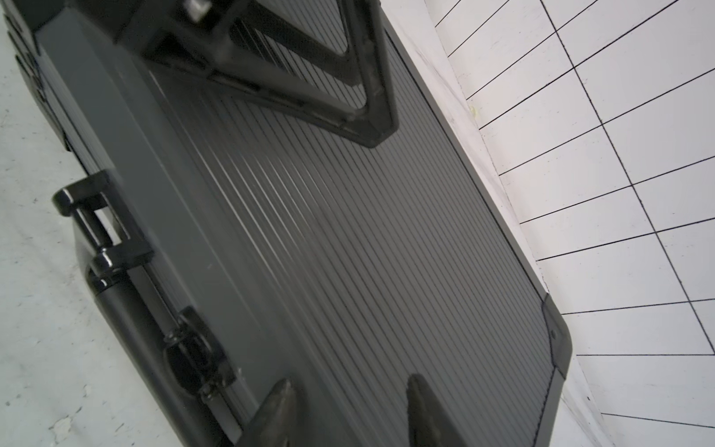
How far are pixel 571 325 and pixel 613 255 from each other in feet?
0.352

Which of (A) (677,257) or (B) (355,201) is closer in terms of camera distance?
(B) (355,201)

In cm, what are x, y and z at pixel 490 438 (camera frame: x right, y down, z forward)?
(6.3, 9.5, 14.2)

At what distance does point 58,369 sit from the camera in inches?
5.44

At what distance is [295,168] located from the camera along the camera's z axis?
0.400 feet

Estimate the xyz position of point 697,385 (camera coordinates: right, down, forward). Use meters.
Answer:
(0.389, 0.173, 0.349)

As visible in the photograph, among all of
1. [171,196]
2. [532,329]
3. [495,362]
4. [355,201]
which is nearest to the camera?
[171,196]

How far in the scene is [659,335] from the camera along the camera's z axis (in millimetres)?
366

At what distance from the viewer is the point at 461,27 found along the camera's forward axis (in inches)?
18.99

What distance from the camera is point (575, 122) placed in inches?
15.61

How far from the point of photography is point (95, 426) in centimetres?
14.0

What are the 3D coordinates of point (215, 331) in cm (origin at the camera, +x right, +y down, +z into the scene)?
(-4.6, 3.2, 9.4)

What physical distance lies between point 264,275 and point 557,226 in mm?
452

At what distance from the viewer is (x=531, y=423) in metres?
0.169

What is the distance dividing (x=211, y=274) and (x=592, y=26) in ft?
1.636

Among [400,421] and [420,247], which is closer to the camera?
[400,421]

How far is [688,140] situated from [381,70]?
0.424 m

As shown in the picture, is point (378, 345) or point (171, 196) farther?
point (378, 345)

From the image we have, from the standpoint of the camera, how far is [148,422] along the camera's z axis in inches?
5.96

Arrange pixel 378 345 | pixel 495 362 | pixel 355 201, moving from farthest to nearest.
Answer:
1. pixel 495 362
2. pixel 355 201
3. pixel 378 345

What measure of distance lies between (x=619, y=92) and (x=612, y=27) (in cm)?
7.1

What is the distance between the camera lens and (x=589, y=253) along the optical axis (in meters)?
0.403

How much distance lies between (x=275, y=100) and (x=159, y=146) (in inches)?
1.51
